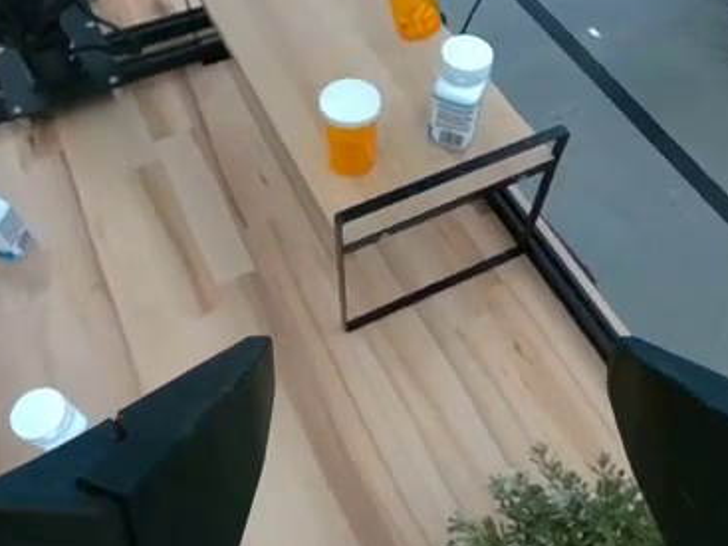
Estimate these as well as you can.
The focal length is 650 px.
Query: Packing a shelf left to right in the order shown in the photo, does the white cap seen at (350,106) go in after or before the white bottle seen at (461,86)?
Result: Before.
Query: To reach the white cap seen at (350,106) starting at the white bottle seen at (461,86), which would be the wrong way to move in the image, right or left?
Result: Right.
